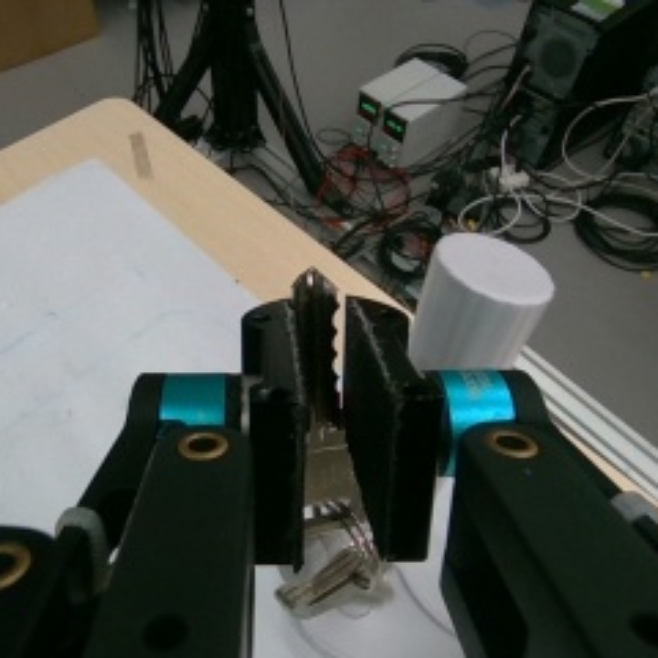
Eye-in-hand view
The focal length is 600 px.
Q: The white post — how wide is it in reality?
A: 1.9 centimeters.
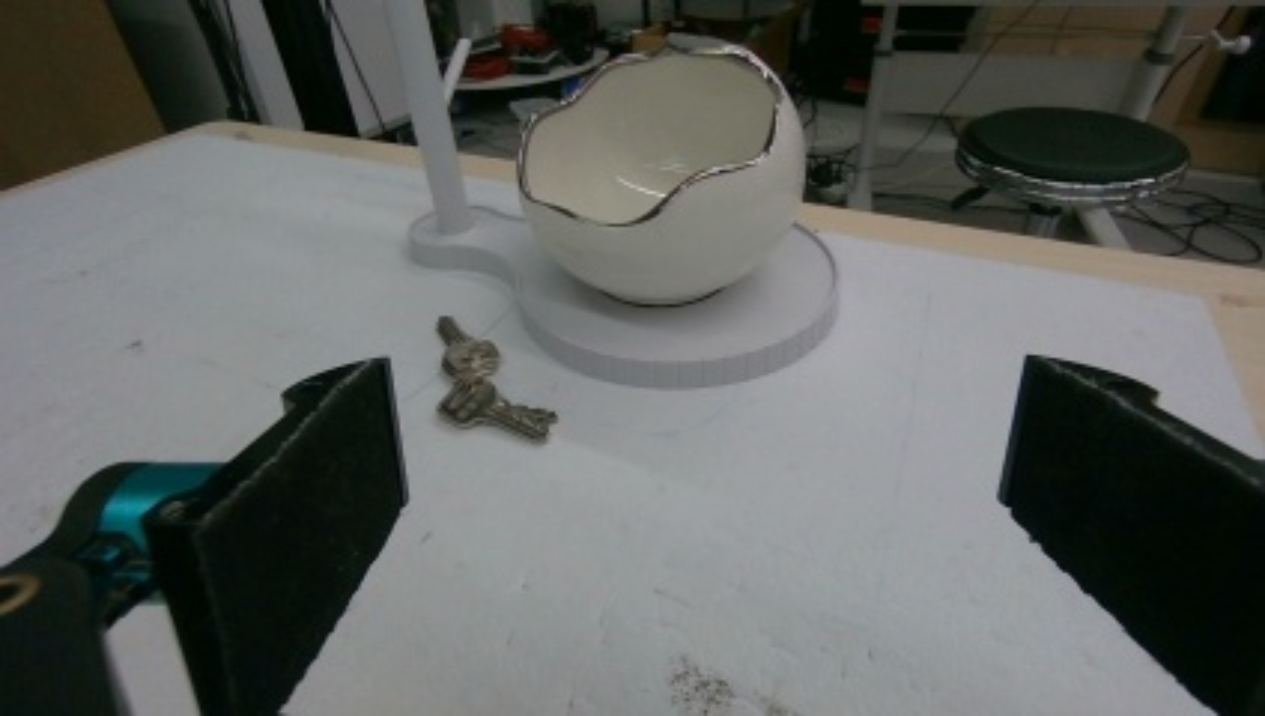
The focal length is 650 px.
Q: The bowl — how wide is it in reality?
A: 12.4 centimeters.
